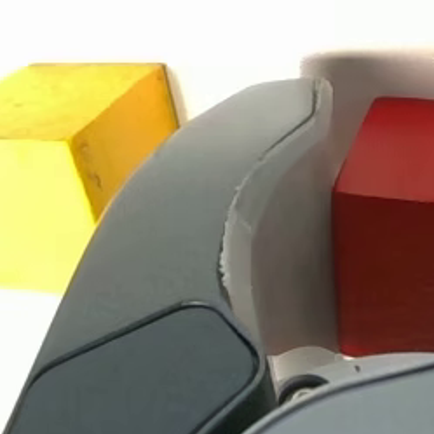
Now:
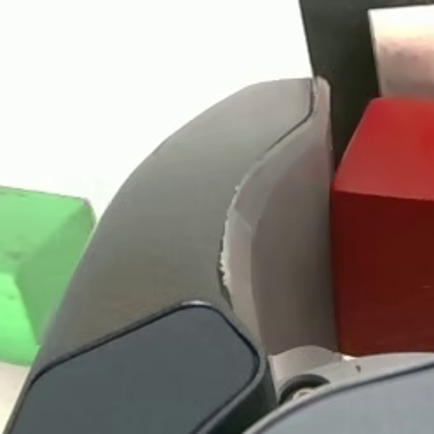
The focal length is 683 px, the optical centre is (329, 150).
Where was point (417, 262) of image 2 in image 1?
moved
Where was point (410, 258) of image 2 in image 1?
moved
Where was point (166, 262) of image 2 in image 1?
on the gripper
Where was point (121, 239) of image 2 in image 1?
on the gripper
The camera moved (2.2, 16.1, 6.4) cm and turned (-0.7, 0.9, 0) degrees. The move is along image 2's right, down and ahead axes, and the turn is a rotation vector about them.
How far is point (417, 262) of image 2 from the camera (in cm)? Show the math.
Same point in image 1: it moved, so can't triangulate
Depth by eye ~ 11.8 cm
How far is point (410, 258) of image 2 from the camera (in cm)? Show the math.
Same point in image 1: it moved, so can't triangulate
Depth by eye ~ 11.8 cm
